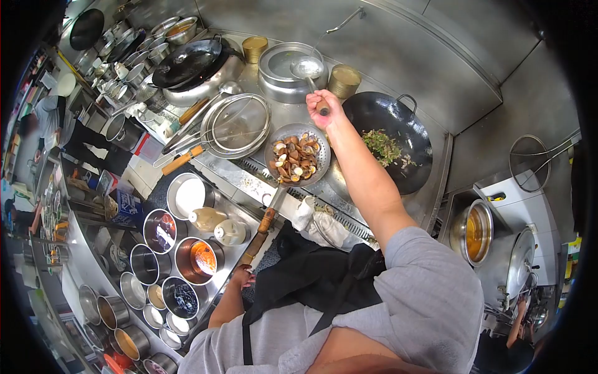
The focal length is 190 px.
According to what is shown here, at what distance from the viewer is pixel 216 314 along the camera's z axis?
1.291 feet

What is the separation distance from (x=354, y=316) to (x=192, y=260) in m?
0.714

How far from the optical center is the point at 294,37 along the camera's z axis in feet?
3.233

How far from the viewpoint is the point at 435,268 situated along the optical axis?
0.168 metres

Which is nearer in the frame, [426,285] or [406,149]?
[426,285]

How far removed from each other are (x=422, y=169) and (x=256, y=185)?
683mm

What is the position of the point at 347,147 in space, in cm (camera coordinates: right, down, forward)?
(11.7, -9.3, 40.6)

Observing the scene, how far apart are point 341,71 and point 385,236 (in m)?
0.910

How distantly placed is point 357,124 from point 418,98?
535 mm

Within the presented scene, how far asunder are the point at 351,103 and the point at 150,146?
169.9cm

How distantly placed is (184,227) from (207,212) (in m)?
0.233

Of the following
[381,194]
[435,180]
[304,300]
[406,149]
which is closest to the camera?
[304,300]

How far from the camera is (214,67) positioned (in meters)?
0.853

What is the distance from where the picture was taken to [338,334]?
174 millimetres

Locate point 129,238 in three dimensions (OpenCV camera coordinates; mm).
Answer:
(-1538, 453, 1236)

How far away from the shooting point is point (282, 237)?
1.430 metres

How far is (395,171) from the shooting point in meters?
0.714

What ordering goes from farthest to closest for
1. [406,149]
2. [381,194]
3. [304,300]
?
[406,149]
[381,194]
[304,300]

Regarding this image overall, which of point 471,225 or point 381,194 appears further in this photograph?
point 471,225

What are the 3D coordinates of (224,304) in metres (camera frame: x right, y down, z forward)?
(-0.198, 0.324, 0.440)

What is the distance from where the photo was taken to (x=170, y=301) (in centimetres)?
56.0

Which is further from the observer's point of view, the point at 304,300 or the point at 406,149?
the point at 406,149

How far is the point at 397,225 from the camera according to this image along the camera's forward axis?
28.2cm
